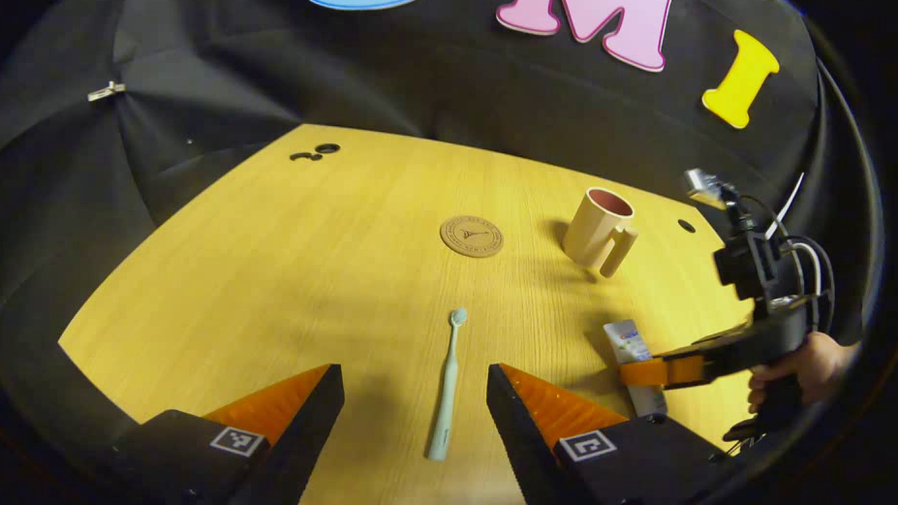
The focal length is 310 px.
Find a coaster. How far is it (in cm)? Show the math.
Location: (472, 236)
Edge pixels: (439, 230), (502, 242)
Apparent size = √((502 − 439)² + (242 − 230)²) = 64 px
Real size ≈ 9.3 cm
Distance from the camera = focal length × real size / apparent size = 310 × 9.3 / 64 = 45.0 cm
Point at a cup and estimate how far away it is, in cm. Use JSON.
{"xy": [601, 231], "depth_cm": 37.1}
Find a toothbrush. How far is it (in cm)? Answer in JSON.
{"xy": [447, 386], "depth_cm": 24.2}
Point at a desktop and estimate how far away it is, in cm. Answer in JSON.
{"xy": [266, 265], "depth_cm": 33.9}
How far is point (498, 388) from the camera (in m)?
0.12
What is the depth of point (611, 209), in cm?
41.4
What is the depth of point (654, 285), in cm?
36.7
